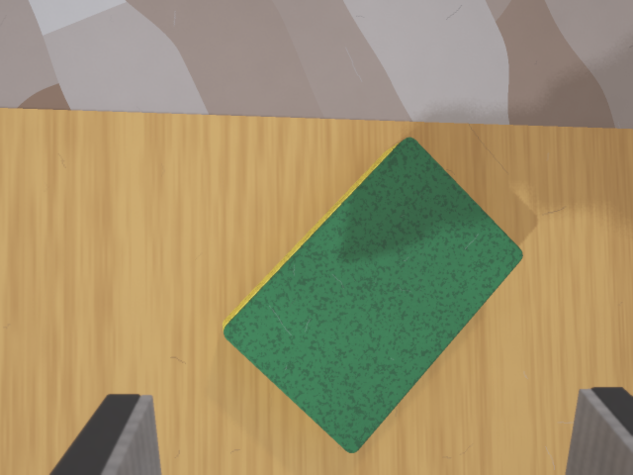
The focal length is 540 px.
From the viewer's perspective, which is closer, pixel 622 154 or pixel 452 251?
pixel 452 251

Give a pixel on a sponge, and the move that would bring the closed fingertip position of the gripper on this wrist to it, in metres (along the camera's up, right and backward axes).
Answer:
(373,294), offset (0.018, 0.011, -0.090)

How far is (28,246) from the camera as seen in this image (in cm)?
19.3

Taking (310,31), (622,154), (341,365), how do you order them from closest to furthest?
(341,365) < (310,31) < (622,154)

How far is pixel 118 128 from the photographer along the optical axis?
7.88 inches

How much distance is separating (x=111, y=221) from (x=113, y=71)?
56 millimetres

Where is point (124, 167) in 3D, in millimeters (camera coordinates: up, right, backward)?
(26, -71, -200)

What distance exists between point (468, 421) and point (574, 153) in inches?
4.85

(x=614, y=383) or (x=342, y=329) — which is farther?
(x=614, y=383)

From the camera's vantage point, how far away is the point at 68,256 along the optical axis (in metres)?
0.195

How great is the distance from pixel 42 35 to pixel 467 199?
0.167 meters

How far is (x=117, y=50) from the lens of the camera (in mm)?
202

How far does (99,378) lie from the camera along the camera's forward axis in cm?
19.5

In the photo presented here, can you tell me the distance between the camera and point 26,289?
0.630 ft

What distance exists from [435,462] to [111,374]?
5.16 inches

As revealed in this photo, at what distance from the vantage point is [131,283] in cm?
19.9

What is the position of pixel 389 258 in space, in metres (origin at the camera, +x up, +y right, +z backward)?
(-0.008, 0.026, -0.191)

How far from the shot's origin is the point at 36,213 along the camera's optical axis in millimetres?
194
